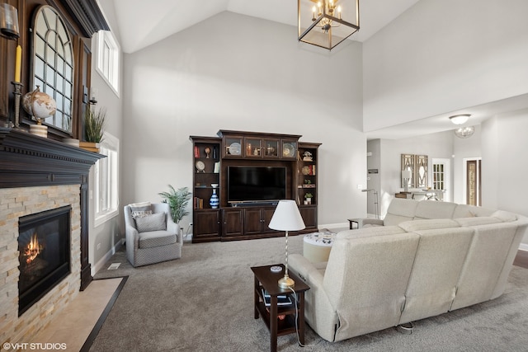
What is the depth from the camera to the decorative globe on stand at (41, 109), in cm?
193.8
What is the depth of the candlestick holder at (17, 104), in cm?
174.6
